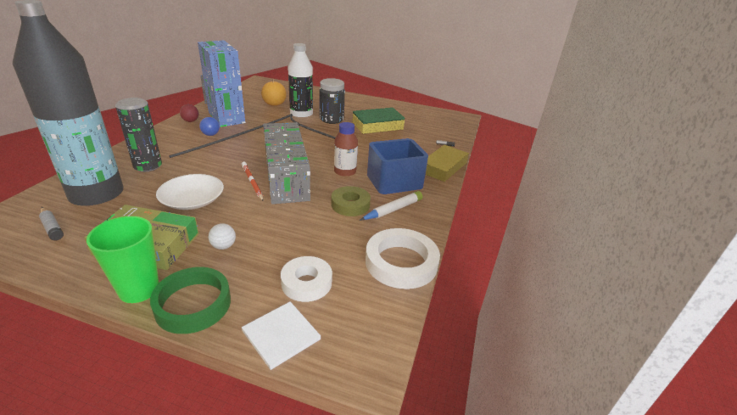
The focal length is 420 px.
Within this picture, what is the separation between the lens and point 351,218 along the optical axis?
2.396 feet

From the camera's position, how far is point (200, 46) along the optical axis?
3.149 ft

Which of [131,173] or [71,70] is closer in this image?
[71,70]

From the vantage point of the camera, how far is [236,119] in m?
1.02

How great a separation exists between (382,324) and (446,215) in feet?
0.93

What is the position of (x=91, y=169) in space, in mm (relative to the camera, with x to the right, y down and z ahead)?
(-457, -63, 682)

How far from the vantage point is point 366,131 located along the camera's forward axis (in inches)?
40.35

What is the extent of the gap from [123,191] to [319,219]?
365 millimetres

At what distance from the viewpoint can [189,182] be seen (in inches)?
30.34

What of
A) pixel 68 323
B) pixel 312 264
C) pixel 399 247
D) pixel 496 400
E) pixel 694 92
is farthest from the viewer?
pixel 68 323

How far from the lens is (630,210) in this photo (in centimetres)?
37.1

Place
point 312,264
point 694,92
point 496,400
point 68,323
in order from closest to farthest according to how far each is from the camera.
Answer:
point 694,92, point 312,264, point 496,400, point 68,323

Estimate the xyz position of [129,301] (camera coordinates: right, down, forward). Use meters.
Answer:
(-0.312, 0.123, 0.541)

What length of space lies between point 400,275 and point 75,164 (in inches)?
21.63

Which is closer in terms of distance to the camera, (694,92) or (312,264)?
(694,92)

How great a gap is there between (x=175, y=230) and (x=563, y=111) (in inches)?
29.10

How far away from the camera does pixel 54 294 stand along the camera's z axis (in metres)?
0.55

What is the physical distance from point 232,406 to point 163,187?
0.82m

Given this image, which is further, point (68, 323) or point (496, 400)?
point (68, 323)

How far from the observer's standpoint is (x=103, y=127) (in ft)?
2.25

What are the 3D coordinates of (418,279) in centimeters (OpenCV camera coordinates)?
(7.1, 10.3, 59.2)

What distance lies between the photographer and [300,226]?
27.67 inches

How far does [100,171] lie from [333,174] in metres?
0.41
